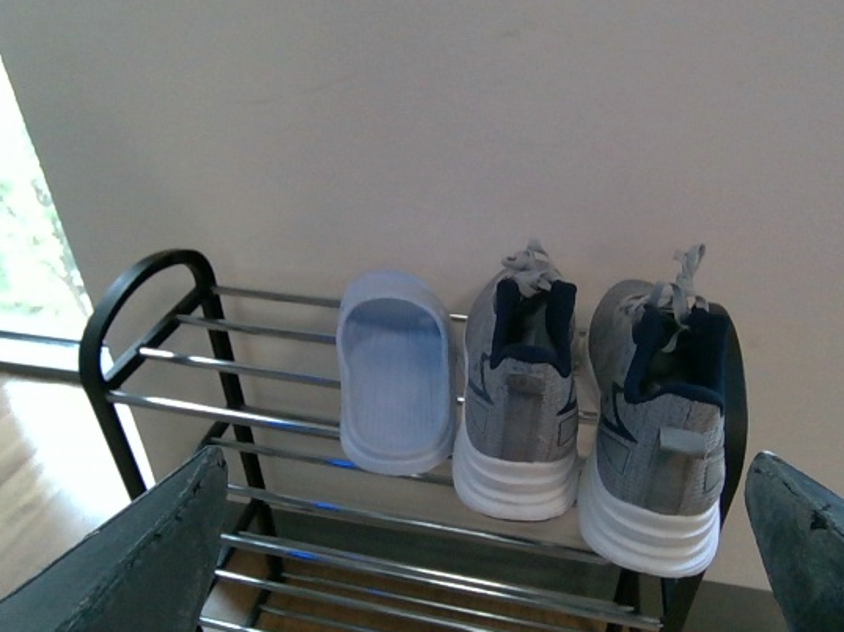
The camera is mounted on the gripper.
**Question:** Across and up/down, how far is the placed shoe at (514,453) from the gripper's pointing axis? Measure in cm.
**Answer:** To line the gripper up with the placed shoe at (514,453) in its own frame, it should move 4.0 centimeters right and 18.8 centimeters down.

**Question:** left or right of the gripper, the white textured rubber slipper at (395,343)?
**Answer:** To reach the white textured rubber slipper at (395,343), the hand has to go left.

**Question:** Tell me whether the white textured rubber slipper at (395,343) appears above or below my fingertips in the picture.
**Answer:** In the picture, the white textured rubber slipper at (395,343) is above the fingertips.

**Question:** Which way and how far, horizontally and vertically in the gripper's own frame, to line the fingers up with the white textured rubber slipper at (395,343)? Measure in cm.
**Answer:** The sideways and vertical offset from the gripper's axis to the white textured rubber slipper at (395,343) is 4.0 centimeters left and 18.4 centimeters down.

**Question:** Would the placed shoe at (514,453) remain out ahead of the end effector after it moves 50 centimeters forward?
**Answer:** Nope.

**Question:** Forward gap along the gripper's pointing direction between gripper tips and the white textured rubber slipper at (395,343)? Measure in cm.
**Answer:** Projected onto the approach axis, the distance from the fingertips to the white textured rubber slipper at (395,343) comes to 33.8 centimeters.

